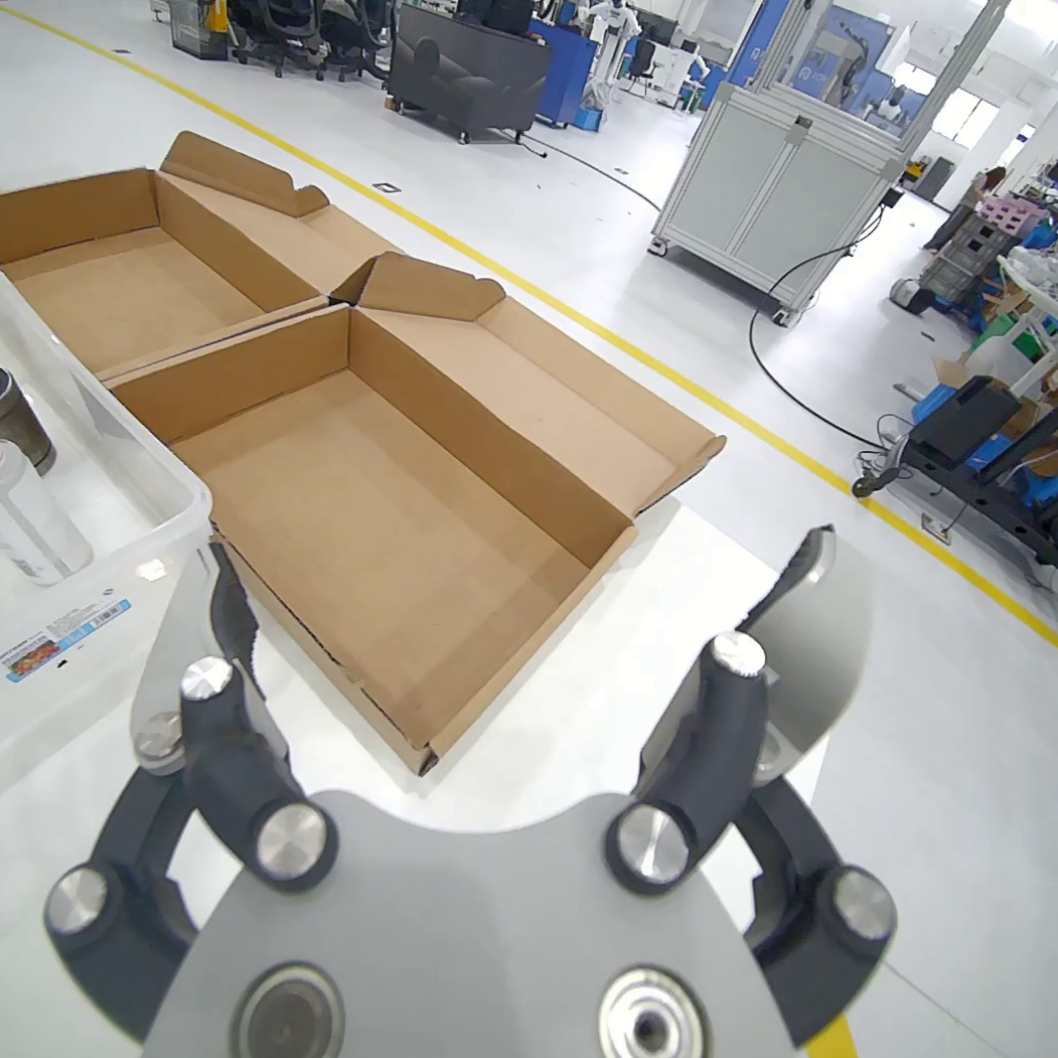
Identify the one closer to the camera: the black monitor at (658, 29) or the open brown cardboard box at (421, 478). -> the open brown cardboard box
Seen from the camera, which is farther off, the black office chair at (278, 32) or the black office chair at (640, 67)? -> the black office chair at (640, 67)
